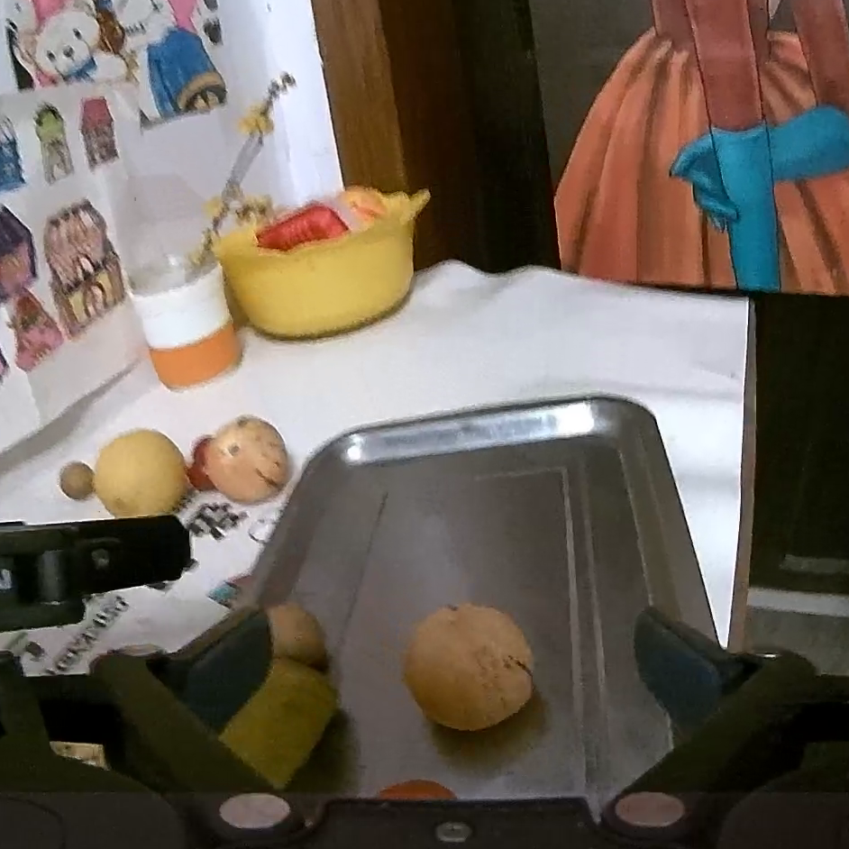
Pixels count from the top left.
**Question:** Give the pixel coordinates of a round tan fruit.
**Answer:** (467, 665)

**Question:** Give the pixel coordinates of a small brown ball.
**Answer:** (296, 634)

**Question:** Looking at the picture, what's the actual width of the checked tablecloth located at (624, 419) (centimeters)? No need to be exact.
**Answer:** Can't see any checked tablecloth.

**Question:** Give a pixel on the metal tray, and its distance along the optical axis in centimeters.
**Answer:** (614, 483), 35 cm

